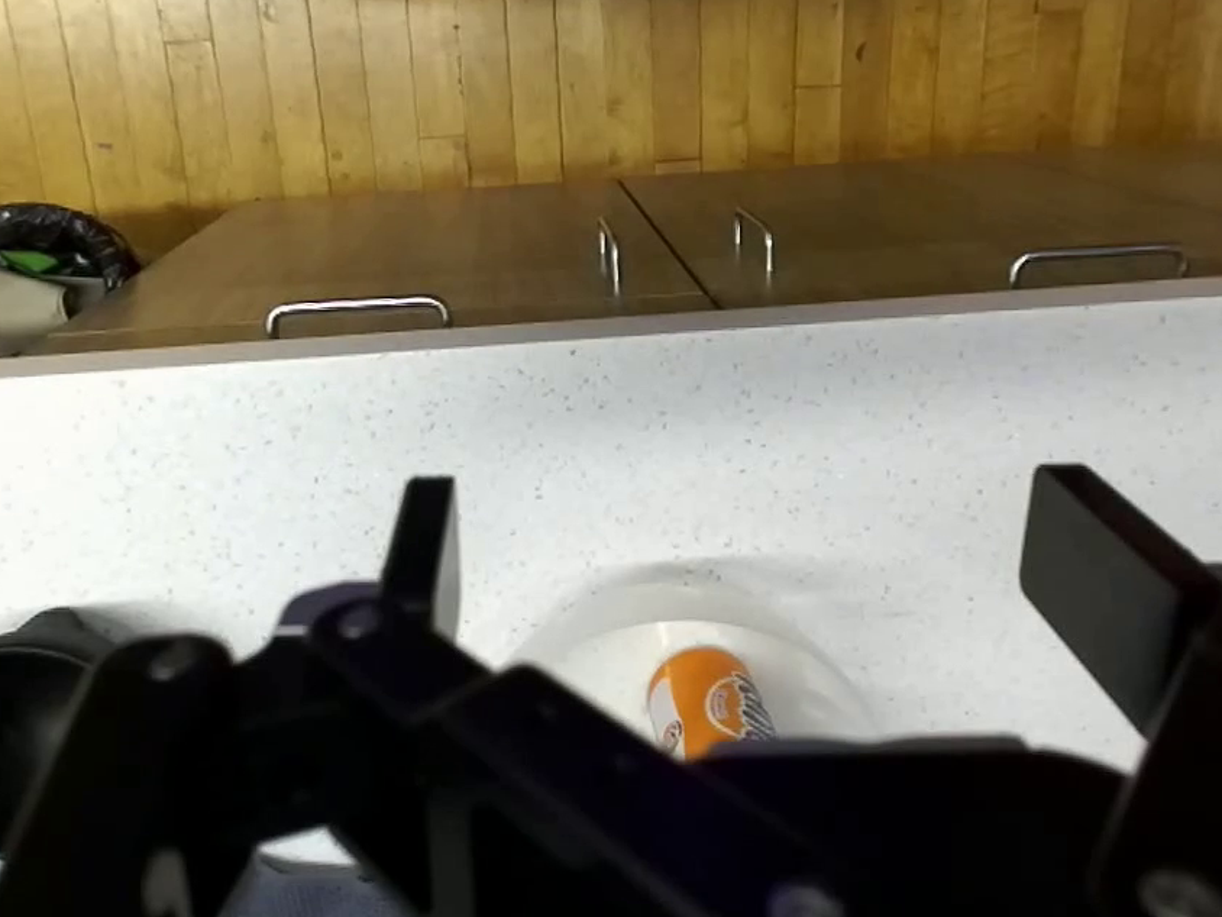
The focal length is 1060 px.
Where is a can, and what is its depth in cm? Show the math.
Location: (704, 693)
Endpoints: (649, 715), (756, 686)
Span in the image = √((756 - 649)² + (715 - 686)²) = 111 px
Physical span ≈ 5.6 cm
Distance from the camera = focal length · physical span / span in the image = 1060 · 5.6 / 111 = 53.5 cm
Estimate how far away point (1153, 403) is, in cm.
51.3
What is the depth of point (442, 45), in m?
1.27
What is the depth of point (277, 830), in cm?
11.9
